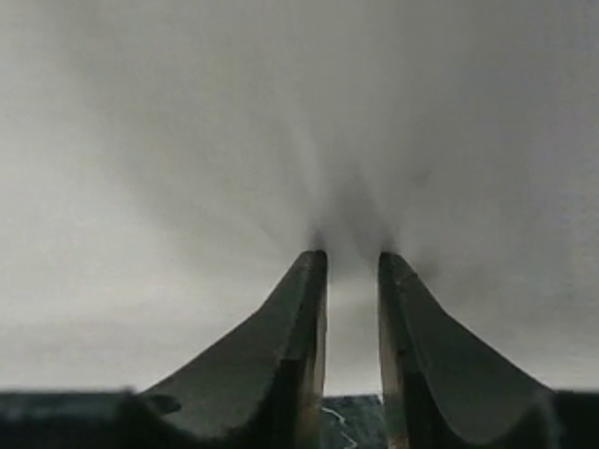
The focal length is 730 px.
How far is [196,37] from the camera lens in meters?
0.126

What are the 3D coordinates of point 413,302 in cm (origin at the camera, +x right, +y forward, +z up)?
(1.8, 11.4, -1.2)

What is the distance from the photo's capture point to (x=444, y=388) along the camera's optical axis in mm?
81

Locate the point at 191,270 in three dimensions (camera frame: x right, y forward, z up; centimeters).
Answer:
(-2.3, 16.0, -1.0)

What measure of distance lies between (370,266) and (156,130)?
5.1 cm

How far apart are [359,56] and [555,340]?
79 mm

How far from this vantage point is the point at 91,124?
0.141 meters

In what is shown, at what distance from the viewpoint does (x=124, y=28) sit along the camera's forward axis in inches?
5.00

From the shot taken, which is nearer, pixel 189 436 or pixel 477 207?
pixel 189 436

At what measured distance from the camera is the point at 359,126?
13.2 centimetres

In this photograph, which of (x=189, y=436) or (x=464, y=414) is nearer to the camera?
(x=189, y=436)

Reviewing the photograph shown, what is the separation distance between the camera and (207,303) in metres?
0.166

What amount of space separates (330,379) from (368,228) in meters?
0.047

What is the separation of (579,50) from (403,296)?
0.050 meters

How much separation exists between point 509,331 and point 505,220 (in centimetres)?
3.1

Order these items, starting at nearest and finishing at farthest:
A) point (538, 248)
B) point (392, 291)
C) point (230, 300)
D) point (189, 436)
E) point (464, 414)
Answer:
point (189, 436)
point (464, 414)
point (392, 291)
point (538, 248)
point (230, 300)

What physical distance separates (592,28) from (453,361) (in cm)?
6.1

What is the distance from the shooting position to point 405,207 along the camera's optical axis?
141 millimetres

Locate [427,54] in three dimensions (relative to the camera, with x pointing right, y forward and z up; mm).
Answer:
(22, 121, 29)

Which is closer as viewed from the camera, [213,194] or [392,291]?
[392,291]

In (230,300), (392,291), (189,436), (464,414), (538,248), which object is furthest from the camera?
(230,300)

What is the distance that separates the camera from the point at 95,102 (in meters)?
0.138

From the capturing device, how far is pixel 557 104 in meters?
0.123
